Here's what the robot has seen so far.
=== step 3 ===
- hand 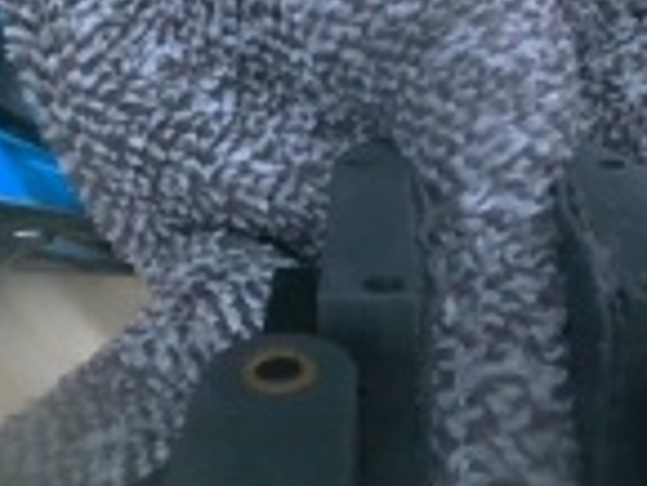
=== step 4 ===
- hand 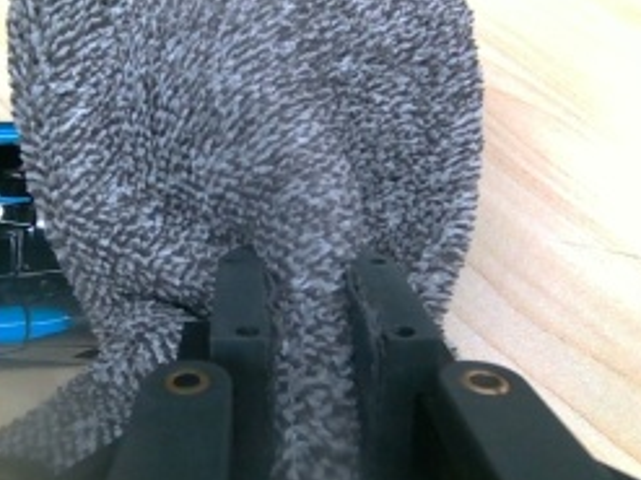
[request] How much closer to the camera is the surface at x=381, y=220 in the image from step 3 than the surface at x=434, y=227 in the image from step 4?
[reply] 3.0 cm
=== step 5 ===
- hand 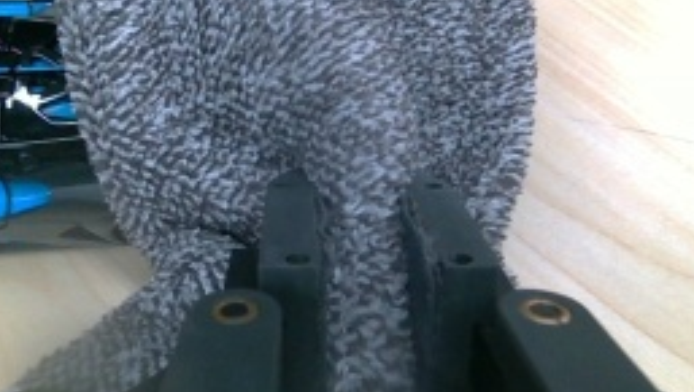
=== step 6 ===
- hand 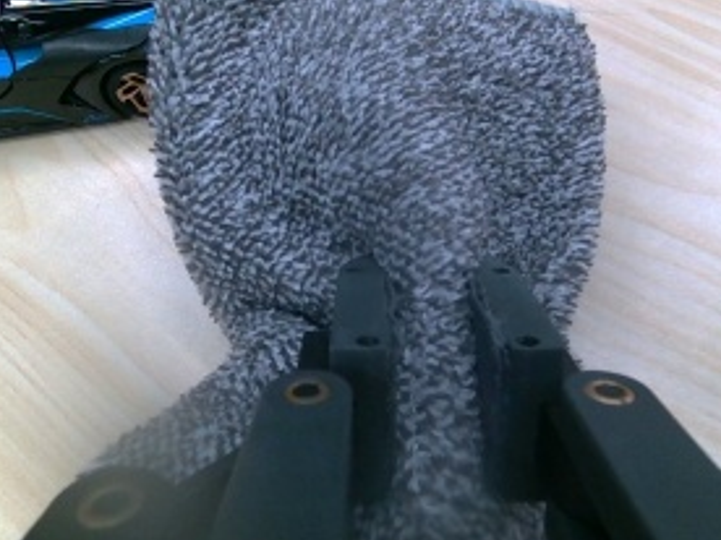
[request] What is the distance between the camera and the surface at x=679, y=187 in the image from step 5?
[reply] around 17.4 cm
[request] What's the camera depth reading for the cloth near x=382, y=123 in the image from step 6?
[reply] around 10.3 cm
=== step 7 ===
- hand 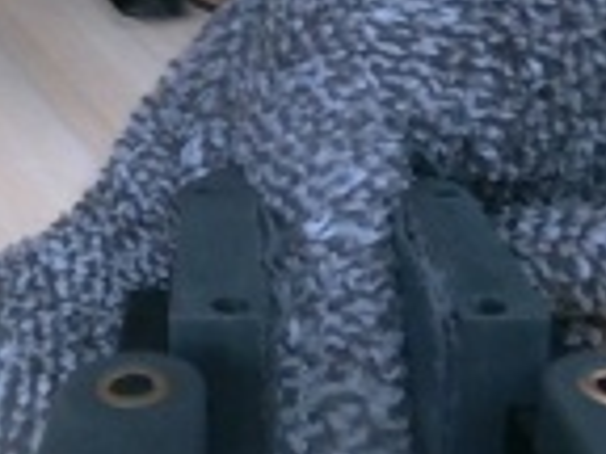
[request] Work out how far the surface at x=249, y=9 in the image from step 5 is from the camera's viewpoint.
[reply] around 9.9 cm
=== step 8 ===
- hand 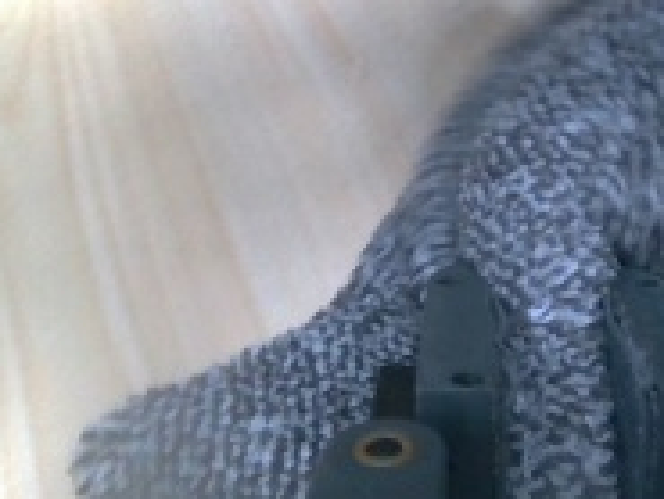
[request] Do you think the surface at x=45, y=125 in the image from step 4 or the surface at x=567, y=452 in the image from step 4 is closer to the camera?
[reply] the surface at x=567, y=452 in the image from step 4
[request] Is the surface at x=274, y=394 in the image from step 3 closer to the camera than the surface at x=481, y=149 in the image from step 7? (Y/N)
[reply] Y
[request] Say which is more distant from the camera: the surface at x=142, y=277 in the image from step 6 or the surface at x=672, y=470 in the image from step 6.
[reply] the surface at x=142, y=277 in the image from step 6
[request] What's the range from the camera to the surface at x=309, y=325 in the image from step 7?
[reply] around 8.3 cm
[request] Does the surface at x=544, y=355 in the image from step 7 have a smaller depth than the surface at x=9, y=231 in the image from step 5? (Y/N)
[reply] Y
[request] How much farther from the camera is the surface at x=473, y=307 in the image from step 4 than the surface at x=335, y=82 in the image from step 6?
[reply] 6.3 cm
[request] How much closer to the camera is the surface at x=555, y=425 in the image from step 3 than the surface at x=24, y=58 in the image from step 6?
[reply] 7.4 cm
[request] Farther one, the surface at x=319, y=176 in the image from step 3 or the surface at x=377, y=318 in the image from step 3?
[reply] the surface at x=319, y=176 in the image from step 3
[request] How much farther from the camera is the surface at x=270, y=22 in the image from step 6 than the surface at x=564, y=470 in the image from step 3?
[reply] 2.3 cm
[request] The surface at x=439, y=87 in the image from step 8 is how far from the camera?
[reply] around 16.2 cm
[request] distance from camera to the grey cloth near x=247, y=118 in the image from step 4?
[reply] around 9.7 cm
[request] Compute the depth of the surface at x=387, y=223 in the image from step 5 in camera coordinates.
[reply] around 9.4 cm
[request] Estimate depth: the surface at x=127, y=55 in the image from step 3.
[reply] around 9.4 cm
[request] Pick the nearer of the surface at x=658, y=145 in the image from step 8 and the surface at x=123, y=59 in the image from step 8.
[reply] the surface at x=658, y=145 in the image from step 8
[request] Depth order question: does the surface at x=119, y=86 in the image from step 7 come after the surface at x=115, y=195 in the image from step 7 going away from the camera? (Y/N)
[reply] Y
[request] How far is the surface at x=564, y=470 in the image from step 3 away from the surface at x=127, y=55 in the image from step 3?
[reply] around 5.5 cm
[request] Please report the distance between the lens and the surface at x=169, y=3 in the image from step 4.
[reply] around 9.7 cm
